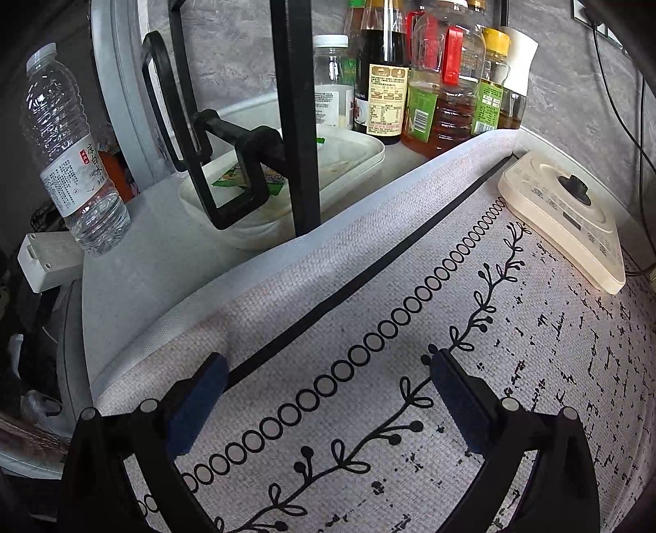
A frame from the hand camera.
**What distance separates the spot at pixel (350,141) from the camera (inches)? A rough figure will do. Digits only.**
9

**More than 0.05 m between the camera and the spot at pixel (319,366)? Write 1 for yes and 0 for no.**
1

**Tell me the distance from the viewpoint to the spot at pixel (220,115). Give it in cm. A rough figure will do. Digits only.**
22

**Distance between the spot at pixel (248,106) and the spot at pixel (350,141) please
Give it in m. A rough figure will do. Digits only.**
0.13

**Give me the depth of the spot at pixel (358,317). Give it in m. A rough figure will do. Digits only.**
0.13

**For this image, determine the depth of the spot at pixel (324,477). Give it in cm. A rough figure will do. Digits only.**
8

